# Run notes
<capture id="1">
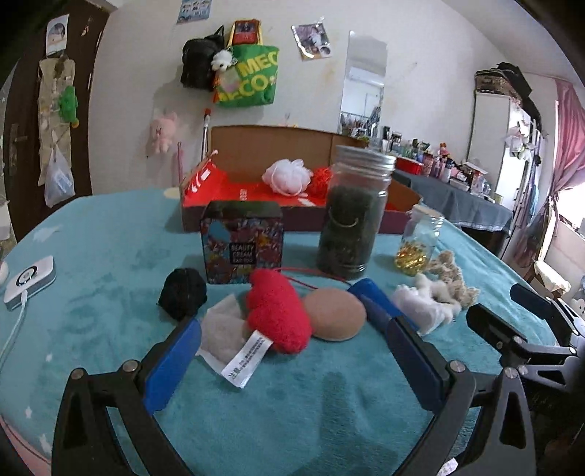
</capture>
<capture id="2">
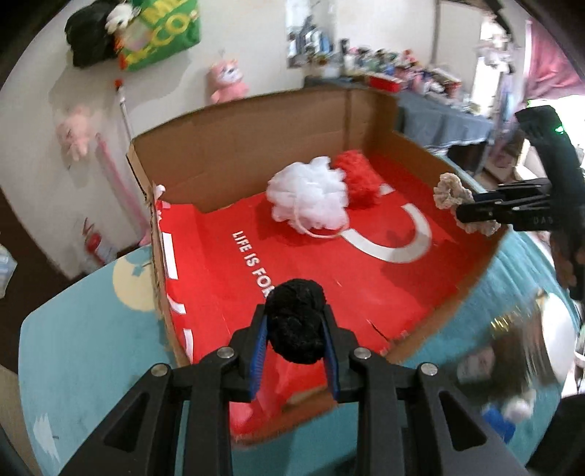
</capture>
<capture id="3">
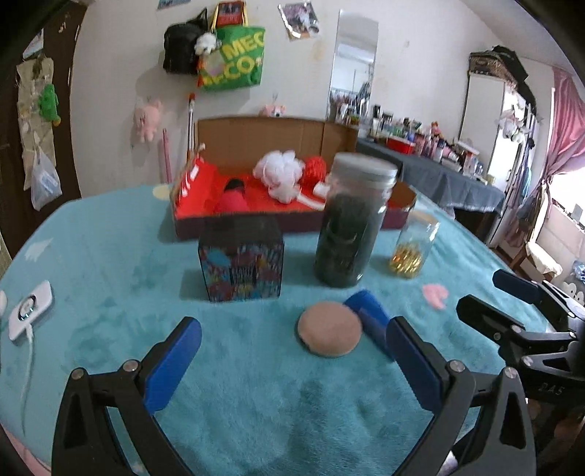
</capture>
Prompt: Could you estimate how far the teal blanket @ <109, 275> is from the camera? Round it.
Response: 20 cm.

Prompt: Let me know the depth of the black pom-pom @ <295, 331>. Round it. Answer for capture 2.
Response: 10 cm.

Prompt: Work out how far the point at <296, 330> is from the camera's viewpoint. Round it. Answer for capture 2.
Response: 10 cm.

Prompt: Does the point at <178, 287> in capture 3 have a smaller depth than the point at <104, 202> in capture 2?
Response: Yes.

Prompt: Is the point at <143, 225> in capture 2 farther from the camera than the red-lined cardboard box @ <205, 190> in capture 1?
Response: Yes.

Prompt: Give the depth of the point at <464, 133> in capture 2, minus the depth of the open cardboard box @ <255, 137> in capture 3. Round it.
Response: 36 cm.

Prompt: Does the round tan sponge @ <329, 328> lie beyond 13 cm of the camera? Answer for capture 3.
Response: Yes.

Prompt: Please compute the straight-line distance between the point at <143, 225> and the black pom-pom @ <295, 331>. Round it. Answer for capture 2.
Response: 131 cm.

